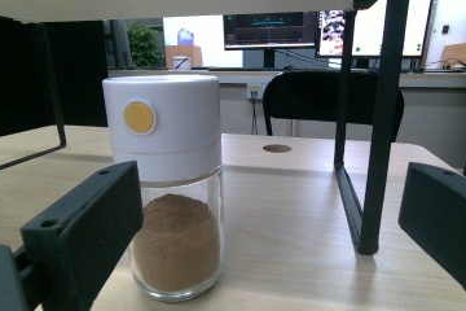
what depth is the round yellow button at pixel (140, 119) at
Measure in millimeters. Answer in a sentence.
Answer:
The round yellow button at pixel (140, 119) lies at roughly 127 millimeters from the camera.
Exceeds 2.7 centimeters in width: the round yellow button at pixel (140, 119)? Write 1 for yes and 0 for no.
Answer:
0
